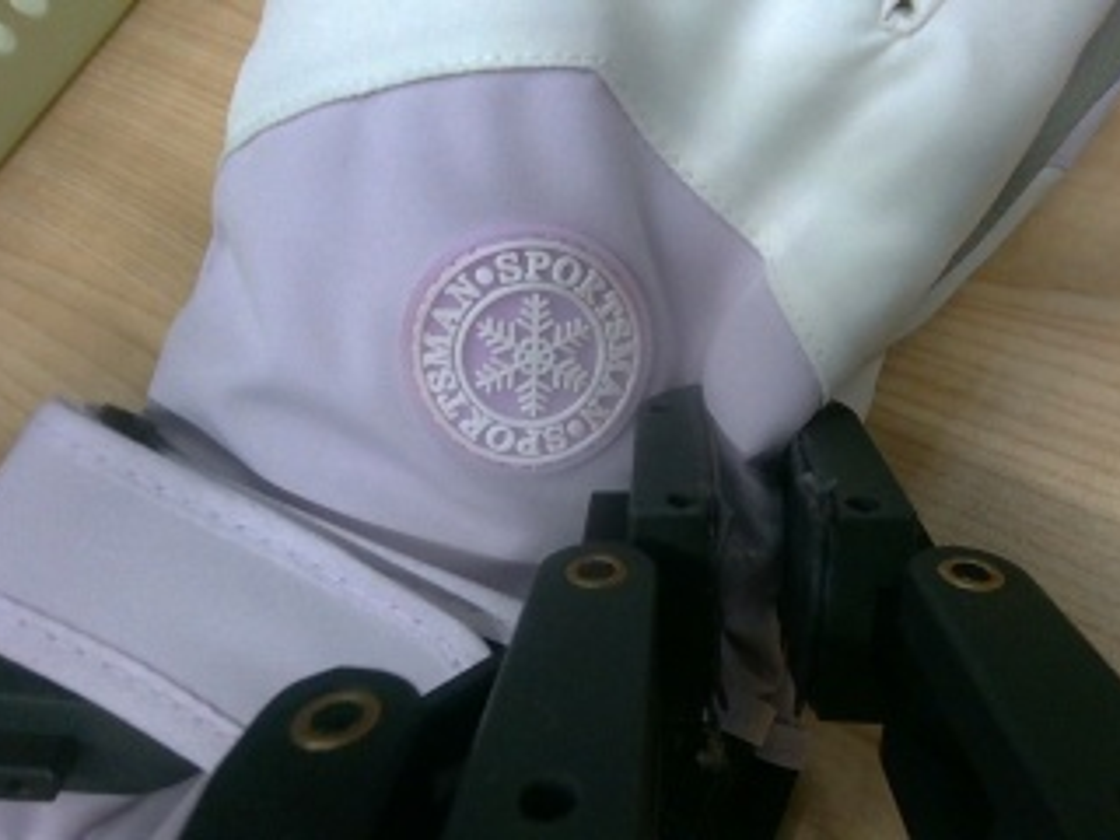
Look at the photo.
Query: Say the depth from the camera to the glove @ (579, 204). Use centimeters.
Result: 9
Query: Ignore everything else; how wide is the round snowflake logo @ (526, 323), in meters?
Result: 0.03
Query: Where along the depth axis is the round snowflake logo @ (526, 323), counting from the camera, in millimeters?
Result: 88
